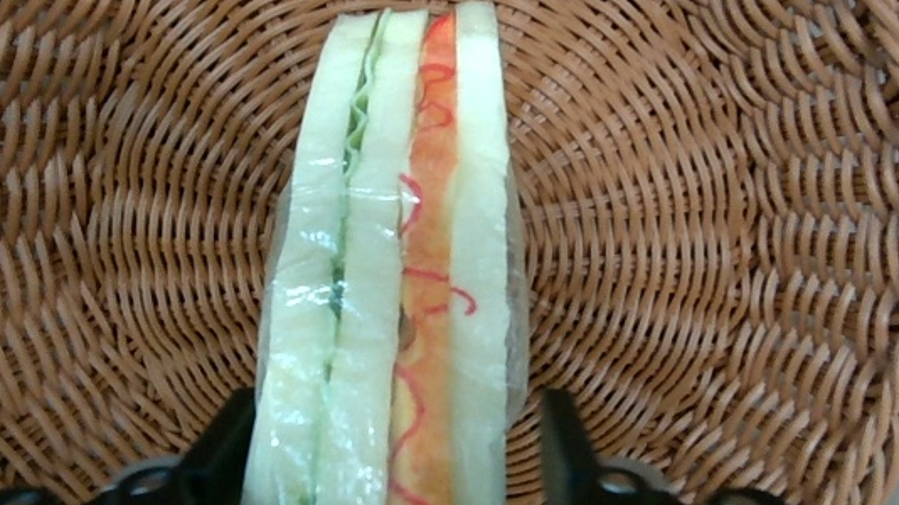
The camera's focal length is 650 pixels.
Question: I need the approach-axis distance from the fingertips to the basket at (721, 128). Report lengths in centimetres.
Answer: 5.4 cm

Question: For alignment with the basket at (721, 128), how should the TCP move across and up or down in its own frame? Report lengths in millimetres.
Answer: right: 96 mm, then up: 69 mm

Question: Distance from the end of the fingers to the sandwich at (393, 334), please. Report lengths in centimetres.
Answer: 4.3 cm

